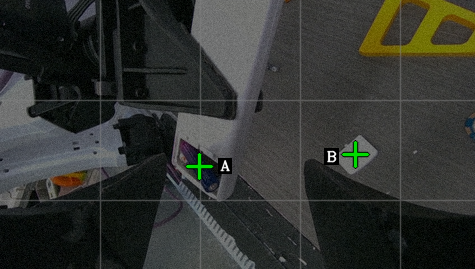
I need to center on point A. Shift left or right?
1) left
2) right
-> 1) left
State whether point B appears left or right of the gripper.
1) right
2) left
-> 1) right
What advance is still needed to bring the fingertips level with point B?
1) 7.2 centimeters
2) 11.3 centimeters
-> 2) 11.3 centimeters
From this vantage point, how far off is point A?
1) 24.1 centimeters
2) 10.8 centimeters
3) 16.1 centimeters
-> 3) 16.1 centimeters
